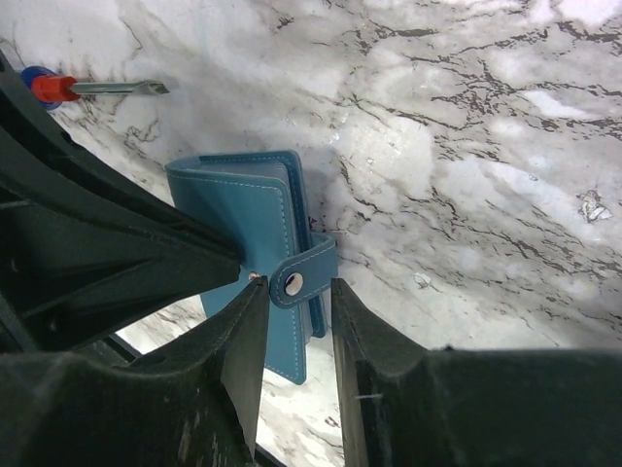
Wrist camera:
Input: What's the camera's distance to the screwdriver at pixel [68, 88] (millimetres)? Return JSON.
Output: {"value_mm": 204}
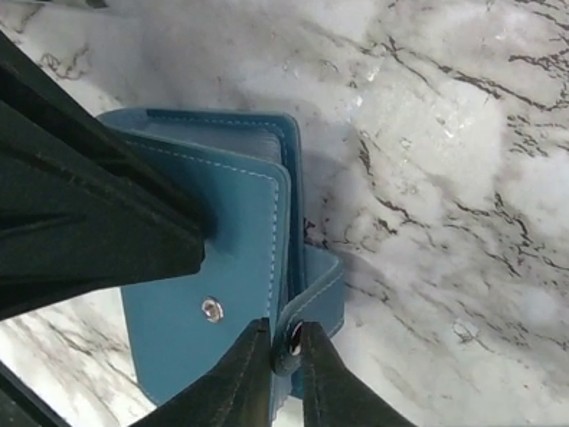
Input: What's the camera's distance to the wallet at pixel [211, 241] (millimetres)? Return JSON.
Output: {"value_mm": 165}
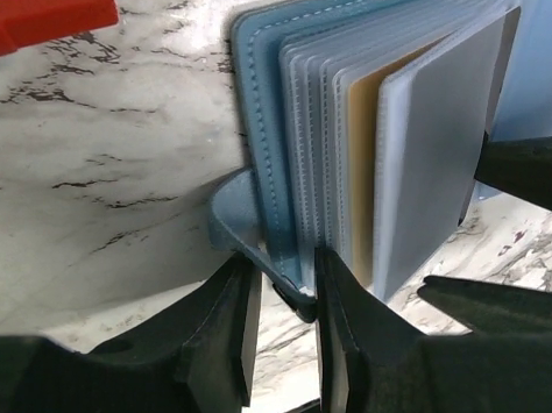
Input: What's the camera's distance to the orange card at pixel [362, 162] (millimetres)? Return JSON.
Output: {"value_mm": 114}
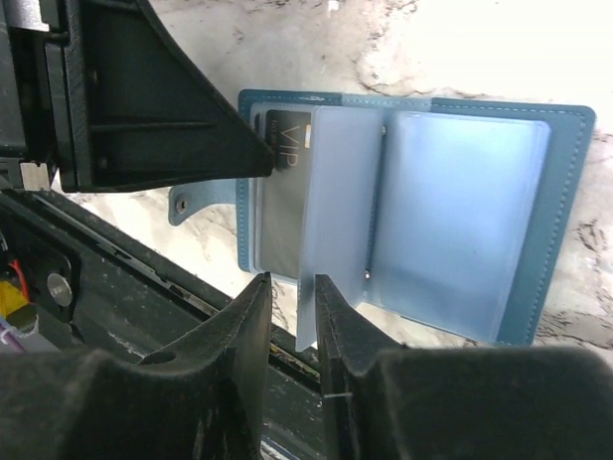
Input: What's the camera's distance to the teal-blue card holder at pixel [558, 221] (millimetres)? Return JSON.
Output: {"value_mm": 147}
